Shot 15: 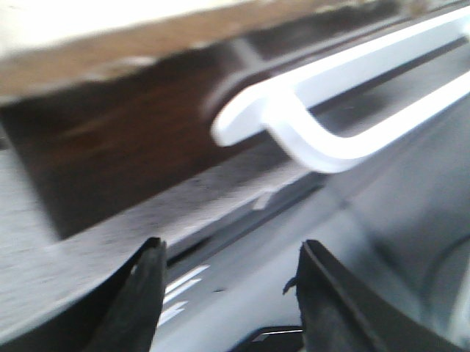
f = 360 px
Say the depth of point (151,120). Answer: ~124 mm.
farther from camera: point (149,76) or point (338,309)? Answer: Point (149,76).
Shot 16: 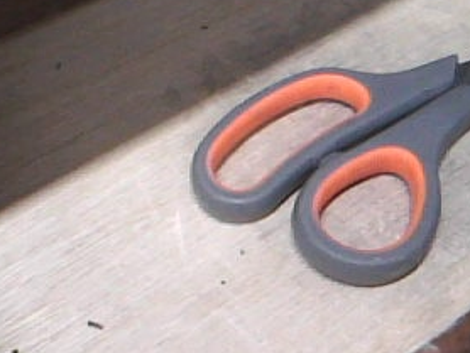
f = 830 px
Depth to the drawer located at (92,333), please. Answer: ~232 mm.
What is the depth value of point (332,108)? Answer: ~294 mm.
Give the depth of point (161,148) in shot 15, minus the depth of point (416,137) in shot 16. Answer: -133 mm.
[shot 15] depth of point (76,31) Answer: ~161 mm.
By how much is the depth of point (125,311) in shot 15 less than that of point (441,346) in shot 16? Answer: 75 mm.
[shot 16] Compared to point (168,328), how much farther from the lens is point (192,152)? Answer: ~49 mm.
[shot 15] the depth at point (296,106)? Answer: ~119 mm.
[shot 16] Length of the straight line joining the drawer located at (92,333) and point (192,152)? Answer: ~77 mm.
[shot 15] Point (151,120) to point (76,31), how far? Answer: ~70 mm.
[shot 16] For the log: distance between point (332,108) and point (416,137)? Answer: ~36 mm.
